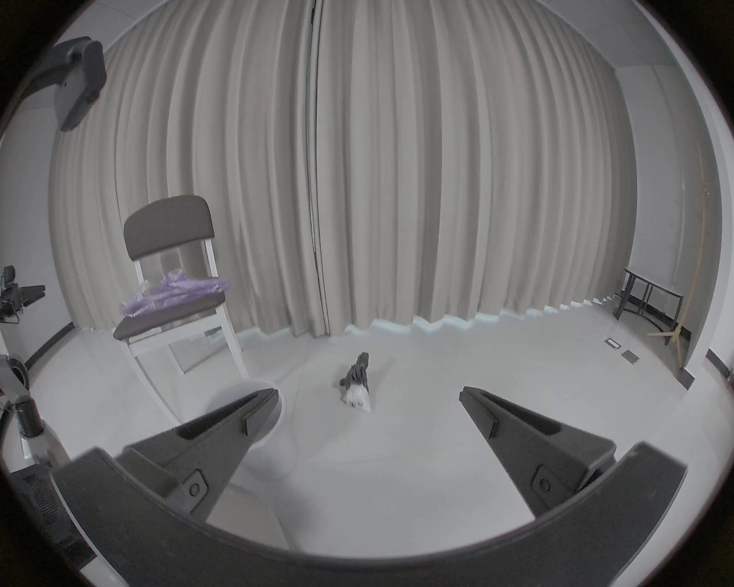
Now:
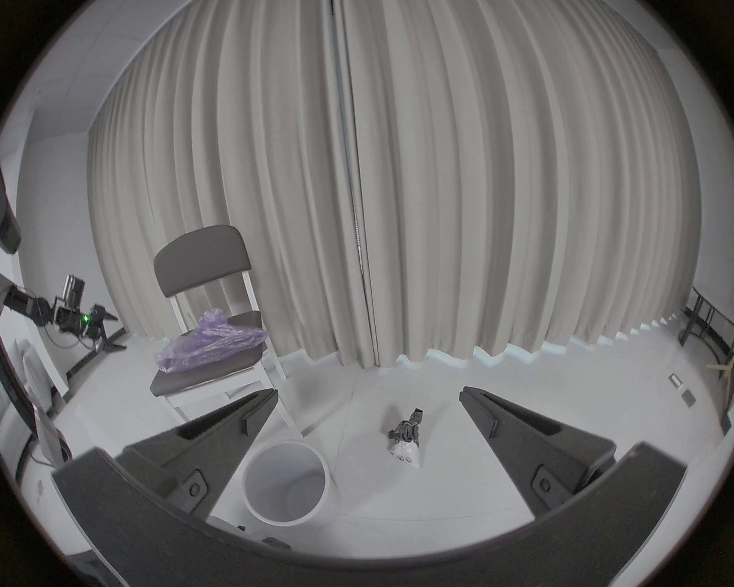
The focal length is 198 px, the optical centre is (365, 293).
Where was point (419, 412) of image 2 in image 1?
[365, 354]
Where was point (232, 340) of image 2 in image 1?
[197, 287]
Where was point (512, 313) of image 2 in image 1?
[445, 282]
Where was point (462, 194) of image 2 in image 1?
[398, 180]
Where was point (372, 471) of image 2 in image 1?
[327, 419]
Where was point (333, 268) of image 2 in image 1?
[288, 240]
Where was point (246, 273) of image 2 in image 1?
[209, 241]
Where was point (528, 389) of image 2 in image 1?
[466, 347]
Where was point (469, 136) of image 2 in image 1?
[407, 136]
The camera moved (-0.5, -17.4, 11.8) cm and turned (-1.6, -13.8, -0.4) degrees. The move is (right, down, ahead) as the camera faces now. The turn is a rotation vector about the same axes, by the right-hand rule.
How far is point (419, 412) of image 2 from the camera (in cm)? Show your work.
Same point in image 1: (365, 354)
Lens distortion: too large to triangulate
Estimated depth ≈ 55.0 cm
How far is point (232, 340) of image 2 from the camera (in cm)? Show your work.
Same point in image 1: (197, 287)
Lens distortion: too large to triangulate
Estimated depth ≈ 49.0 cm
